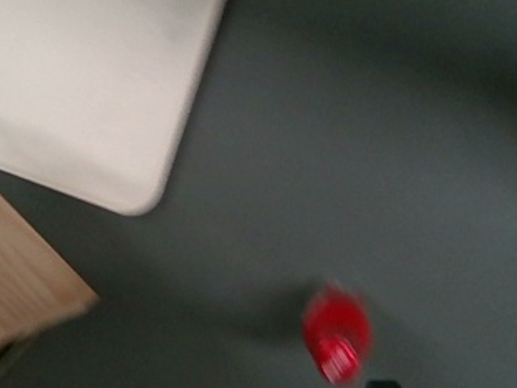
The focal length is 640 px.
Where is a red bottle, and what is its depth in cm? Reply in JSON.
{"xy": [338, 334], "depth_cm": 47.1}
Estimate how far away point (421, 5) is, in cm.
61.6
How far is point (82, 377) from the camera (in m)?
0.654
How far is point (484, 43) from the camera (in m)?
0.608
